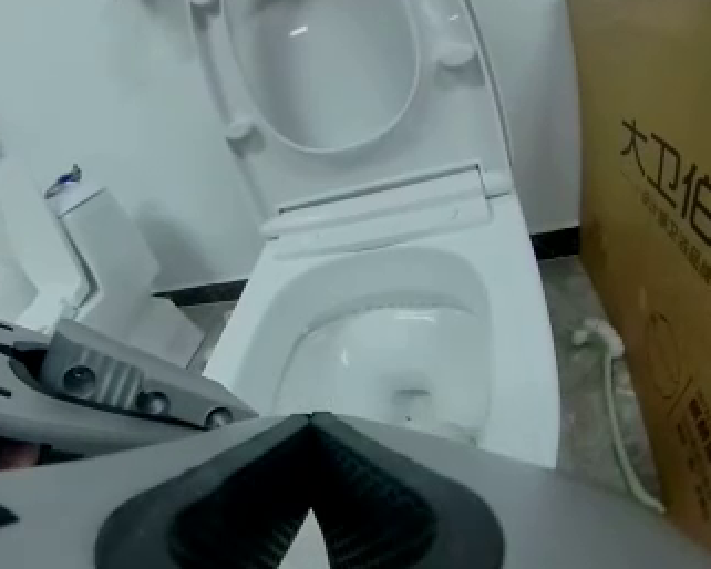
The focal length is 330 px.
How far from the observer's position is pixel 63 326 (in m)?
0.104

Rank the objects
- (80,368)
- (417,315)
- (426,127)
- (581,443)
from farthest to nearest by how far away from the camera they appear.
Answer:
1. (581,443)
2. (417,315)
3. (426,127)
4. (80,368)

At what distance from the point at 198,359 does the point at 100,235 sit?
51.9cm

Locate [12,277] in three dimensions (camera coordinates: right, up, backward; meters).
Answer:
(-1.610, -0.009, -1.109)

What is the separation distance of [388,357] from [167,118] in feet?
2.702

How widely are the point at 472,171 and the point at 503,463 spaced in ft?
1.340

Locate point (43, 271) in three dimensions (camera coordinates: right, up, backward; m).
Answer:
(-0.905, 0.019, -0.733)

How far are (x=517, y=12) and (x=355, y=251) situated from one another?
58.2 cm

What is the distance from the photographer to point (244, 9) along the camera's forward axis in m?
0.377

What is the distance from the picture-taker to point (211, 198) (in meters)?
0.917

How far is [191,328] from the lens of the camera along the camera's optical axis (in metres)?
1.092

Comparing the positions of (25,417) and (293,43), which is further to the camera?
(293,43)

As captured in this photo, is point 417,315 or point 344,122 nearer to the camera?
point 344,122

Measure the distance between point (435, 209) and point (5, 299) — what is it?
1838 millimetres

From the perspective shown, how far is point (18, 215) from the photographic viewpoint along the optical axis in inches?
25.50

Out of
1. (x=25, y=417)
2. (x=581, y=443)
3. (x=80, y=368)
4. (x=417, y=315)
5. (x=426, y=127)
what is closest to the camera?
(x=25, y=417)

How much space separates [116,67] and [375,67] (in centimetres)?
77.3

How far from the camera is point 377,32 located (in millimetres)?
373

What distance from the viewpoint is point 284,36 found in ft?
1.295

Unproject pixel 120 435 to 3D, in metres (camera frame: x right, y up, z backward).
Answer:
(-0.078, -0.054, -0.094)

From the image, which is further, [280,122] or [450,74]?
[280,122]

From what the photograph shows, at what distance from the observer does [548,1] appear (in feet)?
1.561

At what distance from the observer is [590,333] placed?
0.662 metres
